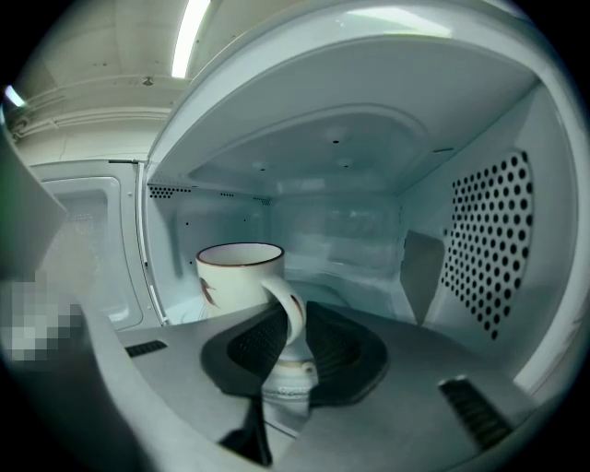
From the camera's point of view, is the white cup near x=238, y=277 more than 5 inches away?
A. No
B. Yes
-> A.
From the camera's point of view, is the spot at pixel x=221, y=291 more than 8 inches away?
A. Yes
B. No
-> B.
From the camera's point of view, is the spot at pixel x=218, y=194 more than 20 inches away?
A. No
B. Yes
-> A.
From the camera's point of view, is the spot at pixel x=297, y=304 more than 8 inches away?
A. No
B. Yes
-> A.
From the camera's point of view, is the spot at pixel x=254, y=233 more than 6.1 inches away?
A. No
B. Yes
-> B.
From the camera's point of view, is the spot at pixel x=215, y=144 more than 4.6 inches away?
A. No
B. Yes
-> A.
